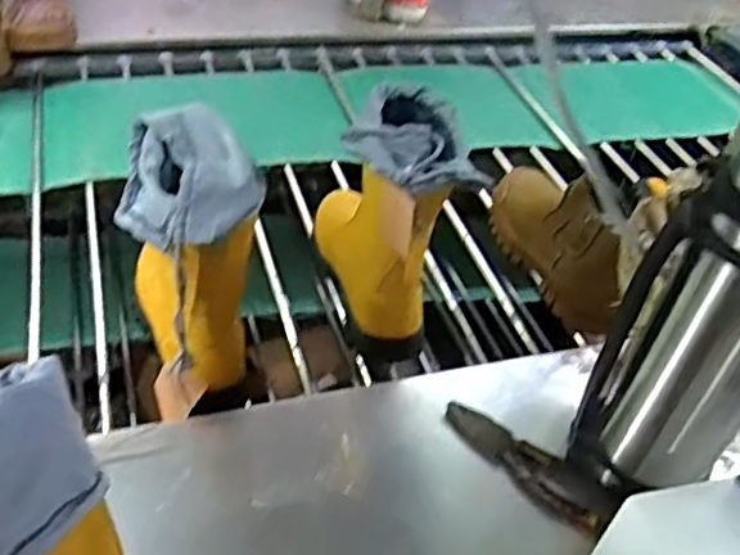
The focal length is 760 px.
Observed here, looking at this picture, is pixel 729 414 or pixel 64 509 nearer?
pixel 64 509

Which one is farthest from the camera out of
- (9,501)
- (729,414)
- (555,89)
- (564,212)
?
(555,89)

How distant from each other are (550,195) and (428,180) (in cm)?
43.4

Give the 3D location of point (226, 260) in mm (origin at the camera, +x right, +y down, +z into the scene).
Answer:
(-123, -15, 652)

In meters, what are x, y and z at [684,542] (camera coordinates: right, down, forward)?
(0.229, 0.194, 0.553)

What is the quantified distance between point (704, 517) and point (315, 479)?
1.107 ft

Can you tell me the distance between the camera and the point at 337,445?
2.442 feet

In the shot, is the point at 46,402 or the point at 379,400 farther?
the point at 379,400

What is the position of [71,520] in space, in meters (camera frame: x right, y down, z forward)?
(-0.154, 0.125, 0.390)

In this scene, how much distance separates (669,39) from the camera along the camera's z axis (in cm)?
180.3

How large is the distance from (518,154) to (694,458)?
2.421 feet

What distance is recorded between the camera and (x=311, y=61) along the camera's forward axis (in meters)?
1.49

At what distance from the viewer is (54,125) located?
122.4cm

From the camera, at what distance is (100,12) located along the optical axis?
1485 mm

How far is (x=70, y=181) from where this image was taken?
109.9cm

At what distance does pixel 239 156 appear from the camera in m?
0.67

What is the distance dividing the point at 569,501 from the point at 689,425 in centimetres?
13.3

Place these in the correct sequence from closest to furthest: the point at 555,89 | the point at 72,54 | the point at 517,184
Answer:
the point at 517,184 → the point at 72,54 → the point at 555,89

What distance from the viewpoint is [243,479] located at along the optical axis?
28.01 inches

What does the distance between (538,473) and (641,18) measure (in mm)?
1388

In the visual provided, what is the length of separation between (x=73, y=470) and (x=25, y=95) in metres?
1.06

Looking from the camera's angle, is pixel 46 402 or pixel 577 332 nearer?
pixel 46 402

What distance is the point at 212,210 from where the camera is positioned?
0.61 m
